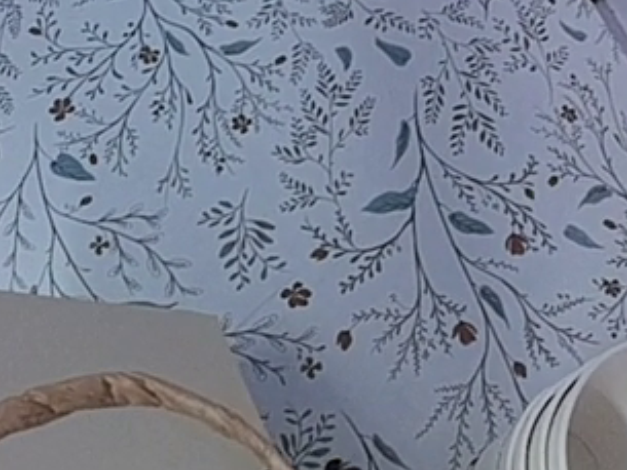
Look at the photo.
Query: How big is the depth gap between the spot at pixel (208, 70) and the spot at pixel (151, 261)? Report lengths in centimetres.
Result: About 7 cm.
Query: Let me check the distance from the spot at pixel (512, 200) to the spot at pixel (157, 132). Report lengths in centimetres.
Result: About 25 cm.
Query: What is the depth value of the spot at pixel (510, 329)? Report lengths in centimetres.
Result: About 43 cm.
